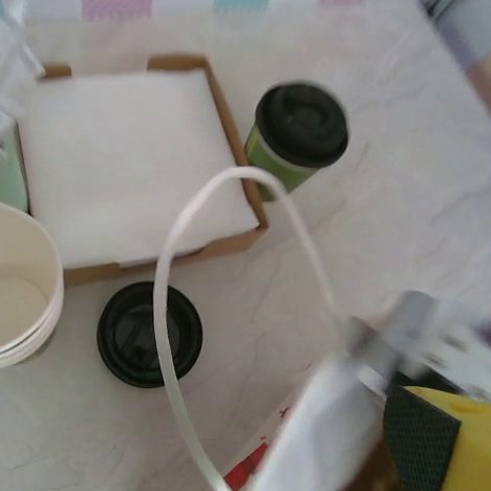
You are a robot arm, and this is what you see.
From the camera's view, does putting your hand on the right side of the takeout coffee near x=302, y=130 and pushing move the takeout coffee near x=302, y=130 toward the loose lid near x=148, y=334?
yes
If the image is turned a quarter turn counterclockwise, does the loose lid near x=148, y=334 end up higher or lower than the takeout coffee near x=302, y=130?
lower
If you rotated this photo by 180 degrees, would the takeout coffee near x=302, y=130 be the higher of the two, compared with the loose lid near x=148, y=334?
no
